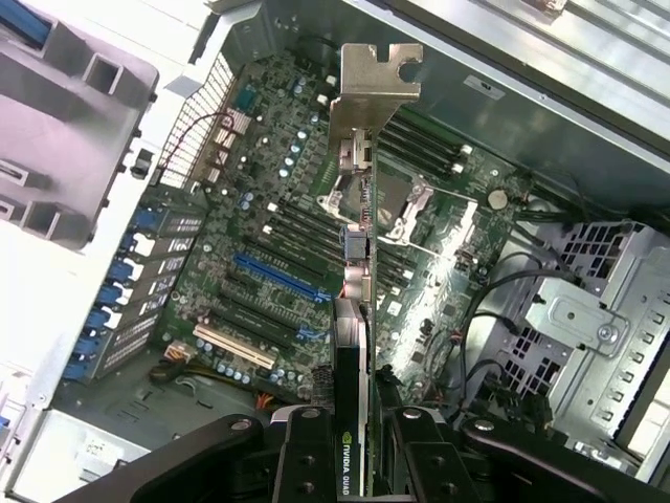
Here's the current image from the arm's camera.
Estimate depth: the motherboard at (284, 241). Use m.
0.41m.
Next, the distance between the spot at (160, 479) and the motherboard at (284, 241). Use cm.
34cm.
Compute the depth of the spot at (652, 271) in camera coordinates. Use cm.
34cm.
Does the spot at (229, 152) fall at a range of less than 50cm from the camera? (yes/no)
Yes.
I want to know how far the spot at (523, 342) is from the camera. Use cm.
42cm.
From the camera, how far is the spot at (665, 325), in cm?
35cm.
